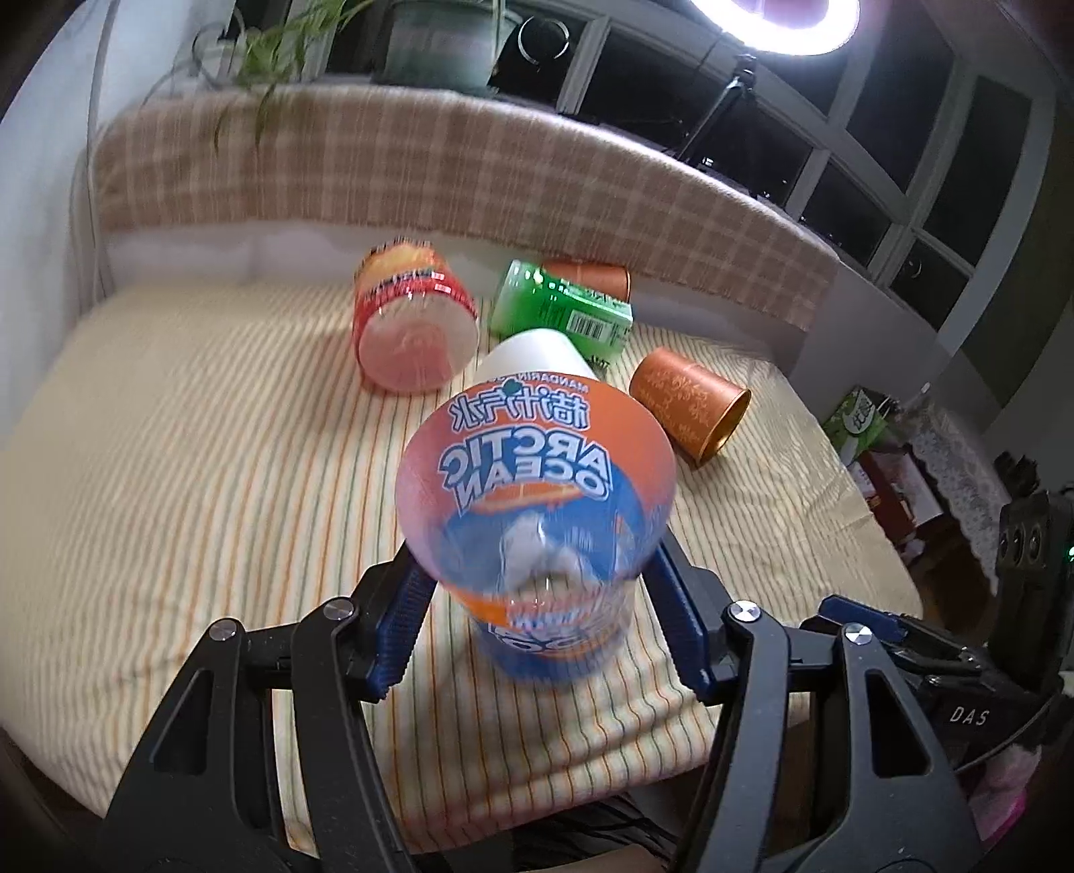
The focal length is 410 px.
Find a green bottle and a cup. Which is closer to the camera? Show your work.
Green bottle: pixel (598, 322), depth ≈ 34.0 cm
Cup: pixel (695, 404), depth ≈ 29.1 cm
Compare the depths: 29.1 < 34.0
Answer: cup
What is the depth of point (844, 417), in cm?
69.1
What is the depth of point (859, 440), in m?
0.649
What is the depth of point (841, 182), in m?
1.054
